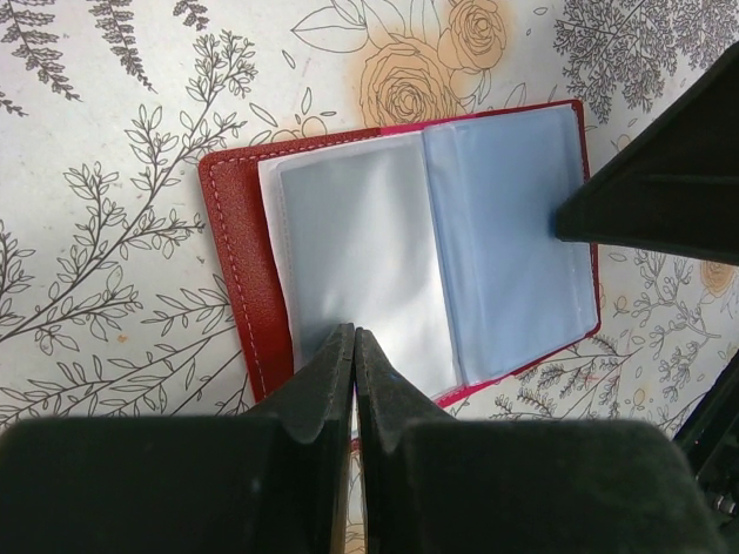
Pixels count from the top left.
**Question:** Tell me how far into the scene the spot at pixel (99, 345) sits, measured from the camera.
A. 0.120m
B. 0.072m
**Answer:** A

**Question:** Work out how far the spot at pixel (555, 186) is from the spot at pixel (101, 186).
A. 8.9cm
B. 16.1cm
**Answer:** B

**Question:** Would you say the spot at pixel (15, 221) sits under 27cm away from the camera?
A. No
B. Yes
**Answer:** B

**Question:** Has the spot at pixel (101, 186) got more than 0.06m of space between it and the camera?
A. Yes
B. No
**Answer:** A

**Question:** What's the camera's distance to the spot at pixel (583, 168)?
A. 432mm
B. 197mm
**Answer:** B

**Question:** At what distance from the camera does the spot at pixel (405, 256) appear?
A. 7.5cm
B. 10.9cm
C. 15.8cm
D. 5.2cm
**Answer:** C

